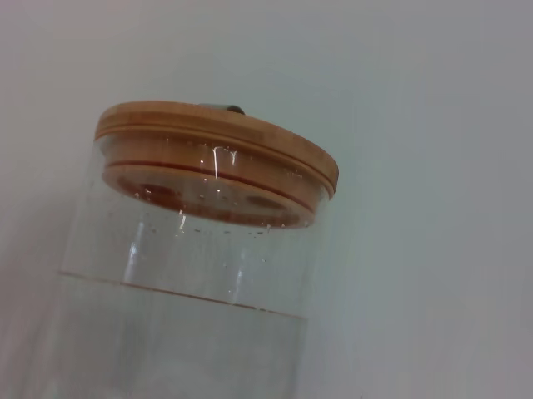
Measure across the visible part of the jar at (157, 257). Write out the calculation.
Actual size: about 18.6 cm
Opposite edges: (69, 240), (309, 289)
Size in pixels = sqrt((309 - 69)^2 + (289 - 240)^2) = 245 px
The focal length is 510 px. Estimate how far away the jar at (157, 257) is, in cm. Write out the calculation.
Distance = focal length * actual size / size in pixels = 510 * 18.6 / 245 = 38.7 cm
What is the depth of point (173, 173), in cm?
25.3
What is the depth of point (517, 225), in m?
0.440
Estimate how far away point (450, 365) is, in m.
0.418
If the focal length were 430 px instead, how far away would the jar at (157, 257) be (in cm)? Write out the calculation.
Distance = focal length * actual size / size in pixels = 430 * 18.6 / 245 = 32.6 cm
